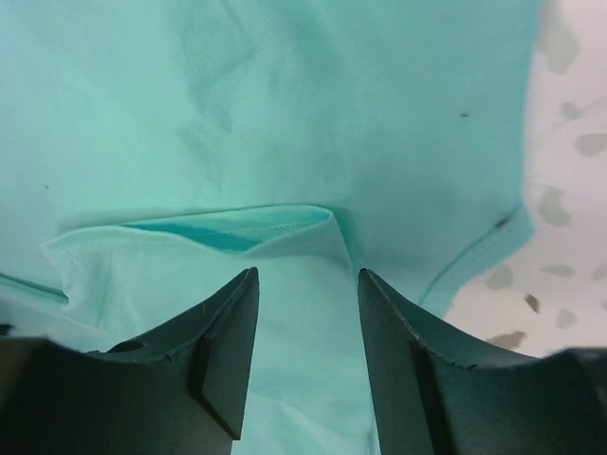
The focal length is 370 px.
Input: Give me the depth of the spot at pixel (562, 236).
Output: 0.155 m.
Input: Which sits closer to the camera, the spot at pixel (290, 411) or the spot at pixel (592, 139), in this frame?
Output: The spot at pixel (592, 139).
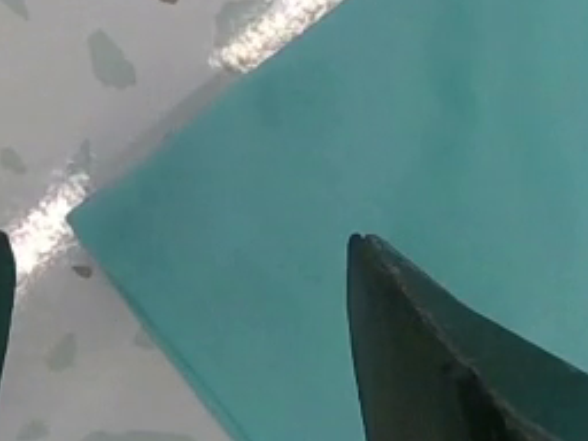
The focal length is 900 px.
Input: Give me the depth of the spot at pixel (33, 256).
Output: 0.241 m.
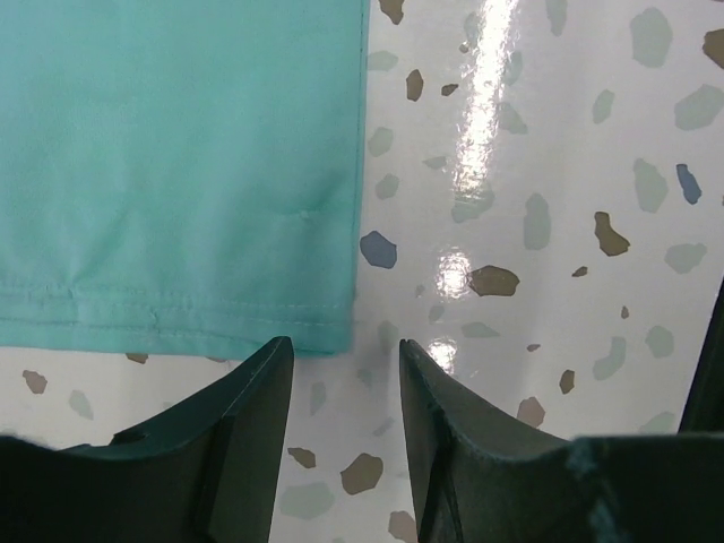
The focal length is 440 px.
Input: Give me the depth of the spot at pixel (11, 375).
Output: 0.177 m.
